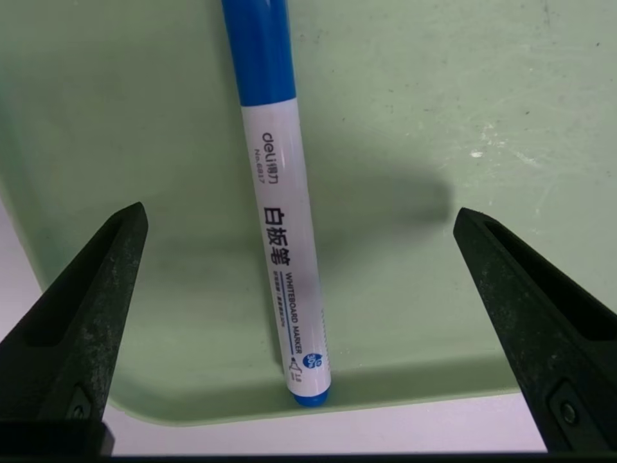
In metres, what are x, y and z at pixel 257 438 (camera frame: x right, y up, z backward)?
(-0.022, -0.089, -0.176)

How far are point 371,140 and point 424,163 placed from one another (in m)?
0.018

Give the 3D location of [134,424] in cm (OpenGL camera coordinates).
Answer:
(-7.4, -8.2, -16.9)

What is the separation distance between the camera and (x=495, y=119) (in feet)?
0.420

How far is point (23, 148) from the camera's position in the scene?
0.393 feet

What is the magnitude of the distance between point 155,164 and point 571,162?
0.422 feet

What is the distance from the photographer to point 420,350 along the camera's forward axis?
0.160m

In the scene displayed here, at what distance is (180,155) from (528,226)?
115mm

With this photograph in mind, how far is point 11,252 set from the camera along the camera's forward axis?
0.135m

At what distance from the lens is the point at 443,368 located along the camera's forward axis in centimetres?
16.3

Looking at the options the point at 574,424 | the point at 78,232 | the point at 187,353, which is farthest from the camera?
the point at 187,353

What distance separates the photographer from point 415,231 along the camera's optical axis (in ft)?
0.461

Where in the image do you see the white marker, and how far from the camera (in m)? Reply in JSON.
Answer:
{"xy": [284, 244], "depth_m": 0.122}

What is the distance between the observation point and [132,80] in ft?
0.379

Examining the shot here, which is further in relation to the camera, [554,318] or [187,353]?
[187,353]

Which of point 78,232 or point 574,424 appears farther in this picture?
point 78,232

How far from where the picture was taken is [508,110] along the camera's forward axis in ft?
0.418
